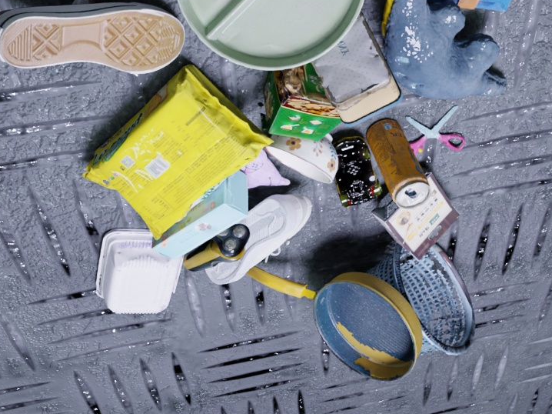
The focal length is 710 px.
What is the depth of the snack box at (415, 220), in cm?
119.5
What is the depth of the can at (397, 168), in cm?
106.4
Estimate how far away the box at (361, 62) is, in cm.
88.8
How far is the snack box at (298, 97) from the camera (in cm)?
97.2
